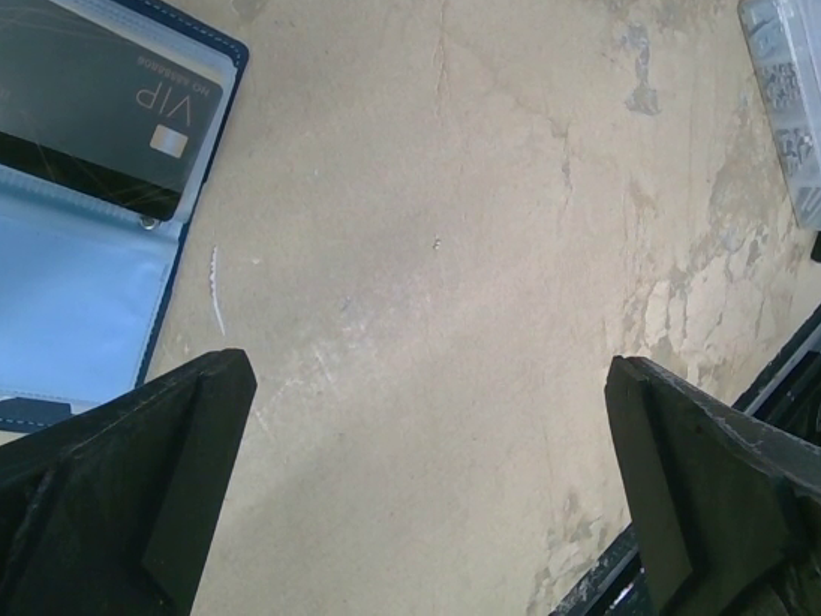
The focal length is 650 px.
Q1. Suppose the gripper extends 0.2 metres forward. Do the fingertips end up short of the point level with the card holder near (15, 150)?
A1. No

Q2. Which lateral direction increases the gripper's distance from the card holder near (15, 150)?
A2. Right

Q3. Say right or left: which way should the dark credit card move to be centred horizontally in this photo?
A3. Right

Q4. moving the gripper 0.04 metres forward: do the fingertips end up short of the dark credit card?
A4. Yes

